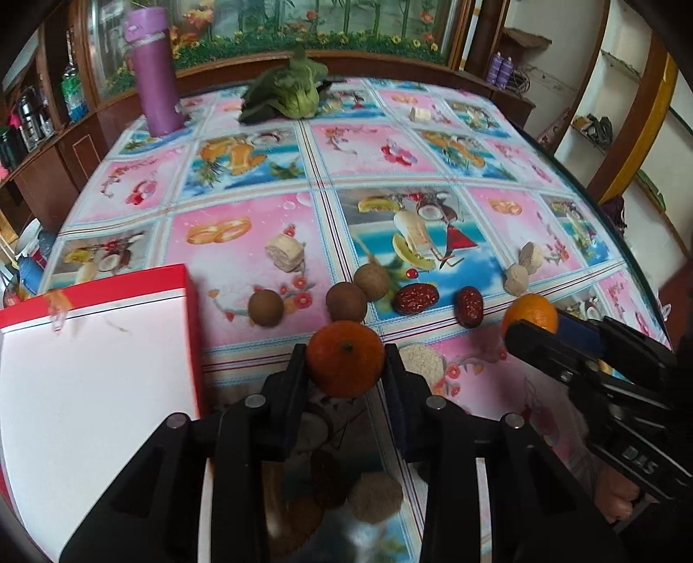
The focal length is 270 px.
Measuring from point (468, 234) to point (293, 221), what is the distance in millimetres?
152

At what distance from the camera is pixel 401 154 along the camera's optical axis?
0.914 feet

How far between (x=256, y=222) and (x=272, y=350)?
0.10 metres

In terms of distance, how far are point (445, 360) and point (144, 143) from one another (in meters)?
0.47

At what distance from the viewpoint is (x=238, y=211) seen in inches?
8.03

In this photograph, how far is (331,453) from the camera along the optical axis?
119 mm

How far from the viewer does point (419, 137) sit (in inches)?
12.42

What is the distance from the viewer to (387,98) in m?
0.39

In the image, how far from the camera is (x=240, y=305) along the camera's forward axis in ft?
0.53

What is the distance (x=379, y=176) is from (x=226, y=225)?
15.1 cm

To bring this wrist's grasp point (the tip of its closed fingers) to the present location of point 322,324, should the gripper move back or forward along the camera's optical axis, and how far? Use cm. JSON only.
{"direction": "forward", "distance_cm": 2.9}

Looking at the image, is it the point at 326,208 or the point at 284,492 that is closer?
the point at 284,492

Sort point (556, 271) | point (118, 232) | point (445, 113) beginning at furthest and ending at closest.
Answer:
point (445, 113) → point (556, 271) → point (118, 232)

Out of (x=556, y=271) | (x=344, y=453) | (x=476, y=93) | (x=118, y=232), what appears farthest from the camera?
(x=476, y=93)

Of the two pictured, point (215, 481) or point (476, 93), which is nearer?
point (215, 481)

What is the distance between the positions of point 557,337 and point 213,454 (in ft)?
0.47

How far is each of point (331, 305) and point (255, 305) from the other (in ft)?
0.14

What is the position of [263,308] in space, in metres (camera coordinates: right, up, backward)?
(-0.044, -0.012, -0.142)

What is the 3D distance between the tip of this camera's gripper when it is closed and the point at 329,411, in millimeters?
33

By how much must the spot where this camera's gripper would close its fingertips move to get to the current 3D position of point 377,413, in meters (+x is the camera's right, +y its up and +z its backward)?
(0.018, -0.035, -0.002)

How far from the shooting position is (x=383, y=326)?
0.532 feet

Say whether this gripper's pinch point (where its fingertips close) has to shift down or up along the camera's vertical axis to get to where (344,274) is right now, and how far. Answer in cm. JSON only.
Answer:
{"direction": "up", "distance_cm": 4.2}

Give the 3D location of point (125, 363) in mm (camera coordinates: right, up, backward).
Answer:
(-137, -49, -120)

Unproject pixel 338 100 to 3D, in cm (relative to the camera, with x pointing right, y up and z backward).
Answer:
(-0.9, 30.9, -36.7)

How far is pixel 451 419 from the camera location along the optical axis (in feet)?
0.22

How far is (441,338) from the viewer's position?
0.16 m

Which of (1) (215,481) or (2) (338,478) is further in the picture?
(2) (338,478)
